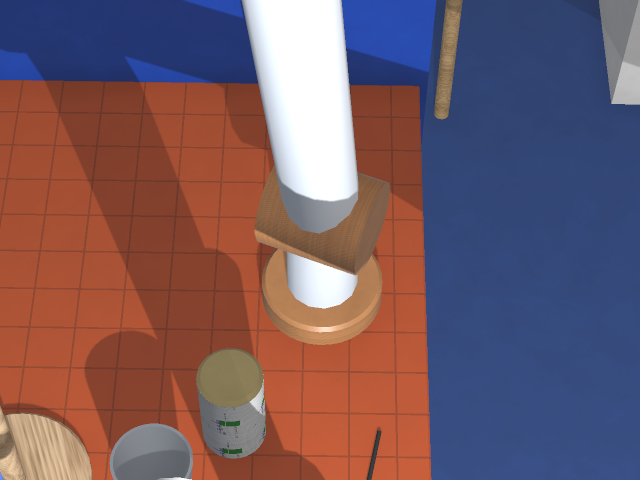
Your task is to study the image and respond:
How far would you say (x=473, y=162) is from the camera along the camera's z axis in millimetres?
2792

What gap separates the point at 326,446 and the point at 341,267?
0.195 metres

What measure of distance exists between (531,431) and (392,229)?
86.4cm

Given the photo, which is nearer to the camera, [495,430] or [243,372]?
[243,372]

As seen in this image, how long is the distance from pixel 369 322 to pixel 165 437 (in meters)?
0.287

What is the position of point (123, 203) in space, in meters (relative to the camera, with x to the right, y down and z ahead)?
(-0.227, -0.042, 1.746)

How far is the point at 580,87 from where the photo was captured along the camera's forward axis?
2.894 m

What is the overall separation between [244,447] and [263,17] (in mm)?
552

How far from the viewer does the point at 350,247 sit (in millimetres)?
1493

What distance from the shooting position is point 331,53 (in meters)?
1.211

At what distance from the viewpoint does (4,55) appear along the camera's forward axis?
1.811m

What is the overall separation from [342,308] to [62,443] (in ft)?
1.075

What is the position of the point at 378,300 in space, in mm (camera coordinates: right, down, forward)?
(64, 66, 1641)

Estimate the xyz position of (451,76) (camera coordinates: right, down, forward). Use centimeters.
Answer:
(23.9, -29.8, 275.1)

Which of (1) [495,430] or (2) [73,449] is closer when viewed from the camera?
(2) [73,449]

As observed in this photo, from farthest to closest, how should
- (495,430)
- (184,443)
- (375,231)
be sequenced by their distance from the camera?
1. (495,430)
2. (375,231)
3. (184,443)

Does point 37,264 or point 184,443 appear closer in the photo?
point 184,443

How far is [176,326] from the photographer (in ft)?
5.429

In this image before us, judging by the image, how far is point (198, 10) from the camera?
1741 millimetres

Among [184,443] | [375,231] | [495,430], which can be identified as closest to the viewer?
[184,443]

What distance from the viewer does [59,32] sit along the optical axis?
5.825 ft

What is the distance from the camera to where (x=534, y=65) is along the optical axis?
2.924 metres

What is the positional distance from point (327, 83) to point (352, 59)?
1.871 feet
